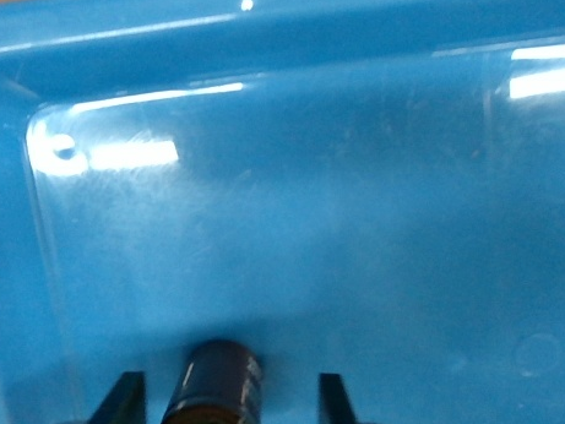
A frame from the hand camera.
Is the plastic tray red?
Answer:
No, it's blue.
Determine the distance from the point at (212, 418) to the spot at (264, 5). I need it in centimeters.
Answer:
11.3 cm
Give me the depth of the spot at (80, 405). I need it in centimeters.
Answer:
17.3 cm
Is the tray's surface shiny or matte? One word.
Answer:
Shiny
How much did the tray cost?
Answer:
Can't tell from the photo.
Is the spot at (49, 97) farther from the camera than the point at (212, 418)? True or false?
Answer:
true
